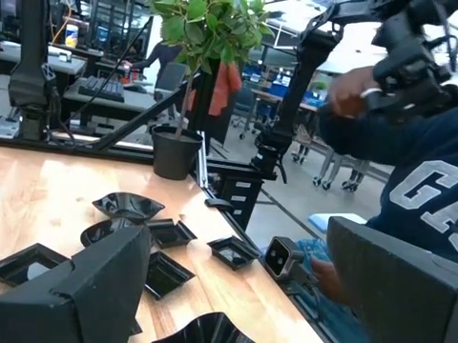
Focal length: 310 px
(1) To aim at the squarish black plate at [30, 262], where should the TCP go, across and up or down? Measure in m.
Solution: 0.202 metres to the left and 0.145 metres down
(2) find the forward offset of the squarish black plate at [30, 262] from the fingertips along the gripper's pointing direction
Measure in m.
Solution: 0.179 metres
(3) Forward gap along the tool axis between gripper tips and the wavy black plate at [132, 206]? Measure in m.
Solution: 0.335 metres
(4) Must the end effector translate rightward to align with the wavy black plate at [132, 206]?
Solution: no
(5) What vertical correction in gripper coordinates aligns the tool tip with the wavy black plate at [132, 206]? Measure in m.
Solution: 0.153 metres down
